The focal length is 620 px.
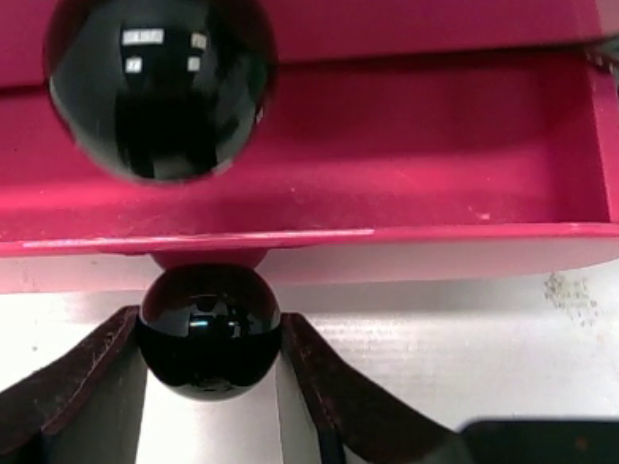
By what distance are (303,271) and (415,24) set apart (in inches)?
2.45

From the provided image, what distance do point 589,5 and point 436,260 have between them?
0.180 ft

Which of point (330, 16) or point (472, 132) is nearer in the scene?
point (330, 16)

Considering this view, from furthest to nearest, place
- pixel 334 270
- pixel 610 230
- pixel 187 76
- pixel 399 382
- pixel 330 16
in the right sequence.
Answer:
pixel 399 382 > pixel 334 270 > pixel 610 230 > pixel 330 16 > pixel 187 76

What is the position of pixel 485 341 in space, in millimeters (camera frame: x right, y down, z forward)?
(61, 39, 225)

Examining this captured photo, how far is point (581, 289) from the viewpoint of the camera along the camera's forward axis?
0.760 feet

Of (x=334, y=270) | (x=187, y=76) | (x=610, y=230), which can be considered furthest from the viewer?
(x=334, y=270)

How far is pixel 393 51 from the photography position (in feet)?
0.356

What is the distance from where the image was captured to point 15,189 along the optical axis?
14.9 cm

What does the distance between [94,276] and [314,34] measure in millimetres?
77

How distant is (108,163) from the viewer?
0.073 m

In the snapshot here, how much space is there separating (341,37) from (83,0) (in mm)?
45

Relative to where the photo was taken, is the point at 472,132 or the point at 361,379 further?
the point at 472,132

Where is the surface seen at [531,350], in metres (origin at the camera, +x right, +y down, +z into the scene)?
(0.077, 0.042, 0.225)

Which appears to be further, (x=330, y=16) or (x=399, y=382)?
(x=399, y=382)

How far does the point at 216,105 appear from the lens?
70 millimetres

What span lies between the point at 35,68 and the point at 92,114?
0.134ft

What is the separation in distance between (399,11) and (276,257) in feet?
0.173

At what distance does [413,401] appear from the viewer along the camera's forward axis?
219 millimetres

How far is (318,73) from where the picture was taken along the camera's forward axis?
0.484ft

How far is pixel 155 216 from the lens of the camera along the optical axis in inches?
5.88

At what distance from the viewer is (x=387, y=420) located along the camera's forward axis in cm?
8.3

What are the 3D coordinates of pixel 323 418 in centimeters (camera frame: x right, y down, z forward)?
(0.2, 2.5, 8.3)
